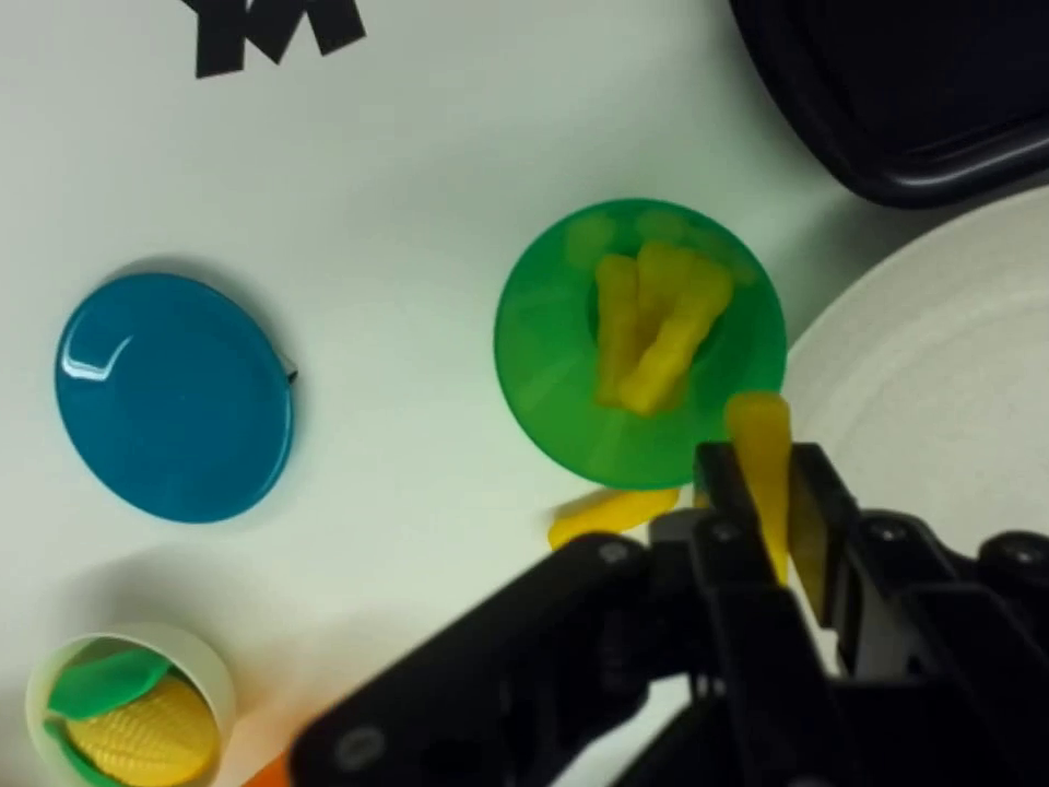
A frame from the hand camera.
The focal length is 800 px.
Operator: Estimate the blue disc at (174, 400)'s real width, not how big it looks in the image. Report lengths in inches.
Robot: approx. 3.9 in
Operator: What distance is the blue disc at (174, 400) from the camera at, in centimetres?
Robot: approx. 31.4 cm
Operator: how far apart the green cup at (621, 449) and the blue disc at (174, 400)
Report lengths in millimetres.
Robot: approx. 189 mm
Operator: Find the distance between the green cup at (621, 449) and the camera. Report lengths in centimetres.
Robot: approx. 24.0 cm
